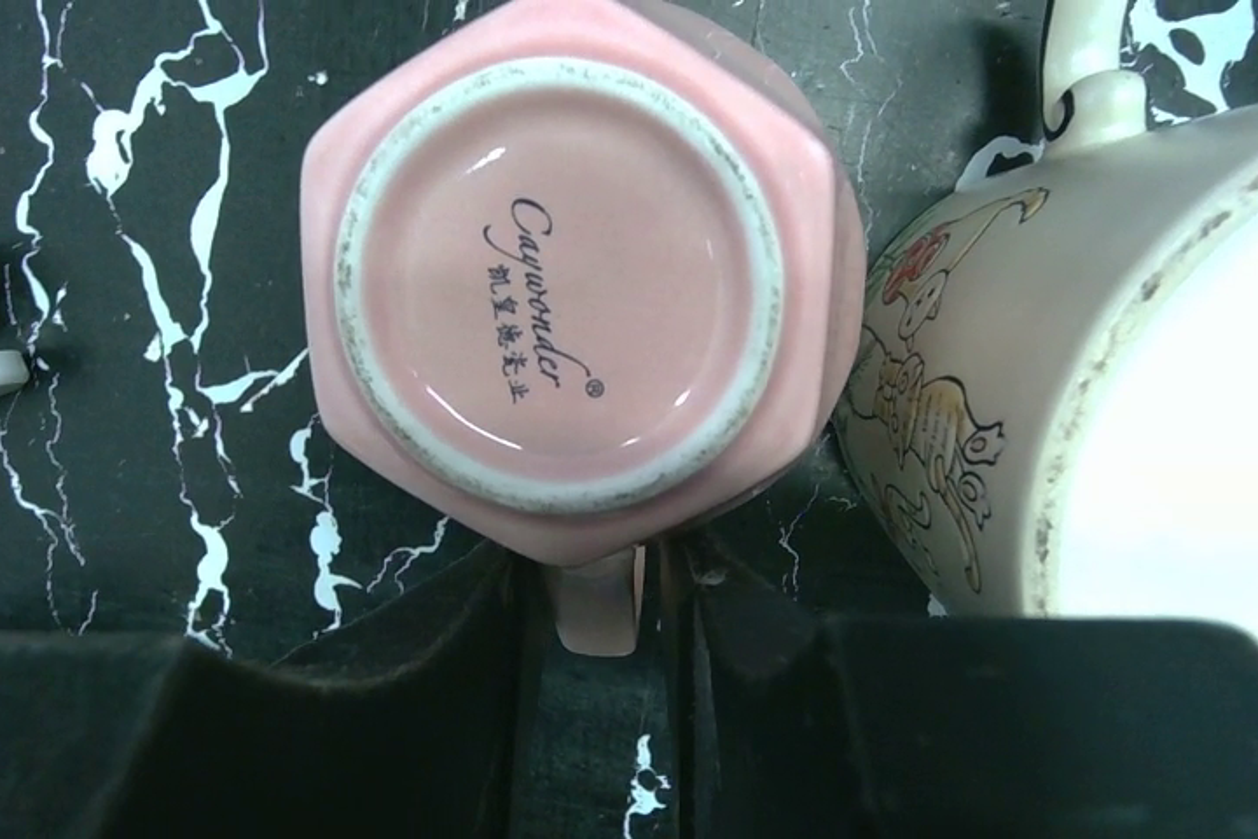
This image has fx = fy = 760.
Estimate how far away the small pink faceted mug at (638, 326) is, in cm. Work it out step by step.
Actual size: about 6.1 cm
Opposite edges: (371, 88), (791, 463)
Size in the image = sqrt((791 - 371)^2 + (463 - 88)^2) = 563 px
Depth = focal length * actual size / size in the image = 760 * 6.1 / 563 = 8.2 cm
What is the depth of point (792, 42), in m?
0.17
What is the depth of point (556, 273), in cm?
8.2
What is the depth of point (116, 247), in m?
0.19
